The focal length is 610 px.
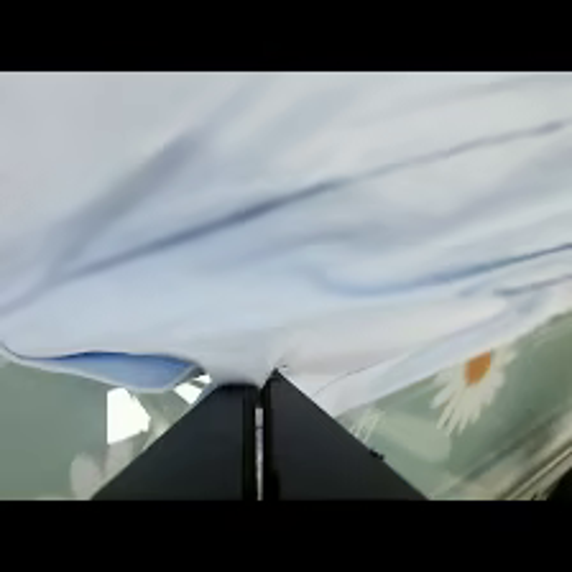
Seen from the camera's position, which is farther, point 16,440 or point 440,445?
point 440,445

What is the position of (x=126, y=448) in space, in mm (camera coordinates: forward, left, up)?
(285, 65, -71)

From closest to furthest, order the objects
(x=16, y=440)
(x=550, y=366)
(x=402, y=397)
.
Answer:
1. (x=16, y=440)
2. (x=402, y=397)
3. (x=550, y=366)

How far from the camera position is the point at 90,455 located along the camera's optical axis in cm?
27.4

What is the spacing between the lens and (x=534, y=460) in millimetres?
657

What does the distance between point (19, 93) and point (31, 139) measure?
16 mm

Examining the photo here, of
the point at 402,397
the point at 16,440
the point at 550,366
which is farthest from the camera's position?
the point at 550,366

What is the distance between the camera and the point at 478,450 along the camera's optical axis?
0.550 meters

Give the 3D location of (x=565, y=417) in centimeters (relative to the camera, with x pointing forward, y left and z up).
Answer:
(67.8, -33.1, -13.5)

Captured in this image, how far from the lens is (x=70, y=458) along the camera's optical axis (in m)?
0.267

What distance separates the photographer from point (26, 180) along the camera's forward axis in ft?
0.701

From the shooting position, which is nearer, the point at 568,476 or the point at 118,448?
the point at 118,448

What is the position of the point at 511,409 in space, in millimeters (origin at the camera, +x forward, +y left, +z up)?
(571, -229, -106)

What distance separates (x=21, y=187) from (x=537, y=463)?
0.628 metres

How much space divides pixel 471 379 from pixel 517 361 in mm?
74

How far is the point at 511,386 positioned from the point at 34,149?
474 millimetres

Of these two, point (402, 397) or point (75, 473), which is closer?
point (75, 473)

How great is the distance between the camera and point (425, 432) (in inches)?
18.63

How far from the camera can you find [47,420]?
0.253m

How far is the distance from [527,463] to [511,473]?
0.031 metres

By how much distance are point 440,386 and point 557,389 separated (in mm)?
242

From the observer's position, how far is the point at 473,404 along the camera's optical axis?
0.511 meters

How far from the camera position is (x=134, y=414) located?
0.281 m
